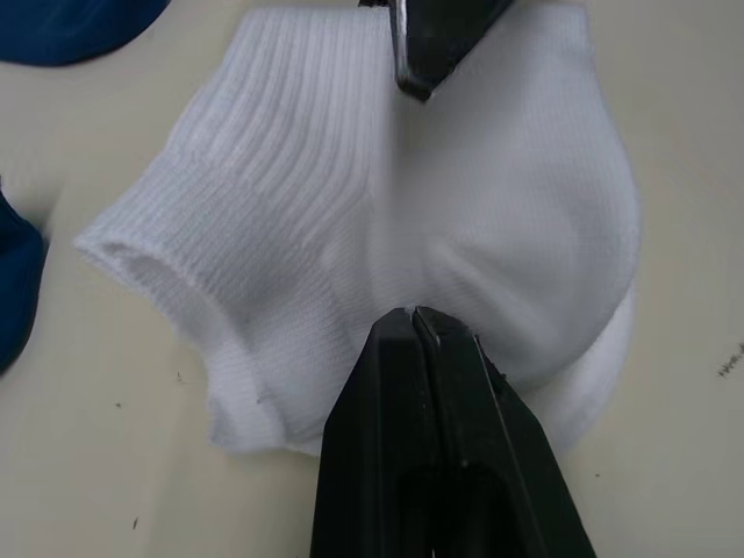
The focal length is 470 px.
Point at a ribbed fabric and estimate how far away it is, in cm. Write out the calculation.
Pixel: (310, 202)
Edges: (87, 229), (638, 227)
Apparent span = √((638 − 87)² + (229 − 227)²) = 551 px
Real span ≈ 9.5 cm
Distance = focal length × real span / apparent span = 470 × 9.5 / 551 = 8.1 cm
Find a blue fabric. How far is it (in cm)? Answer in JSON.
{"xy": [42, 31], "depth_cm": 19.3}
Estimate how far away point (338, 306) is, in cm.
9.3
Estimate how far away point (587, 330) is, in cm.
8.9
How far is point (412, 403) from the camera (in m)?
0.064
